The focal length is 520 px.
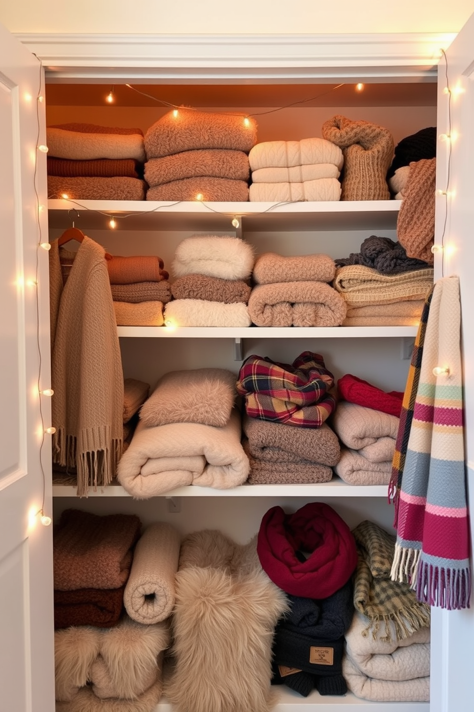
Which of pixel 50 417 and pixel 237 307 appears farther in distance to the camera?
pixel 237 307

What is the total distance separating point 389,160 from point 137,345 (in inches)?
39.7

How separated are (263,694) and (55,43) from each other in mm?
1755

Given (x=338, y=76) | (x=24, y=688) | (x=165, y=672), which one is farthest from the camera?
(x=165, y=672)

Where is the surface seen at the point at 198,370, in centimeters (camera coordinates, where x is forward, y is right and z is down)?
(176, -13, 5)

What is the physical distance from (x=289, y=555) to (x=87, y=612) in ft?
1.94

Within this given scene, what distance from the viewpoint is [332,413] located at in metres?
1.65

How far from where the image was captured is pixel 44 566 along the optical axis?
1230 mm

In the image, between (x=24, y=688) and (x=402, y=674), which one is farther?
(x=402, y=674)

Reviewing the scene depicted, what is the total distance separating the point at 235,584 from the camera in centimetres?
152

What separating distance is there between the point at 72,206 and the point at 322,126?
2.65 feet

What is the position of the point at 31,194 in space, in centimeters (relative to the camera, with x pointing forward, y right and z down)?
(116, -46, -36)

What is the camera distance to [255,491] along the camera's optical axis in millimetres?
1455

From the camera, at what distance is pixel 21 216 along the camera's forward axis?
1.11 meters

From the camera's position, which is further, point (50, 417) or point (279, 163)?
point (279, 163)

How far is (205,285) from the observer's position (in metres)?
1.51

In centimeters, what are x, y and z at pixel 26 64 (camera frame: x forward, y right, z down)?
(114, -46, -63)

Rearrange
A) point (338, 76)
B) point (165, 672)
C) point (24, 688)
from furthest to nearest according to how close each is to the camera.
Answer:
point (165, 672) > point (338, 76) > point (24, 688)

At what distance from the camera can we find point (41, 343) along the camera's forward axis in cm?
122

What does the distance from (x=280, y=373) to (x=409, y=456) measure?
462 millimetres

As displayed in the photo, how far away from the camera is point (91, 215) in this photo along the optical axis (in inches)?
61.1

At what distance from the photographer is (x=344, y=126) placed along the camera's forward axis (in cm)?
148

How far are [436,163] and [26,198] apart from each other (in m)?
0.99
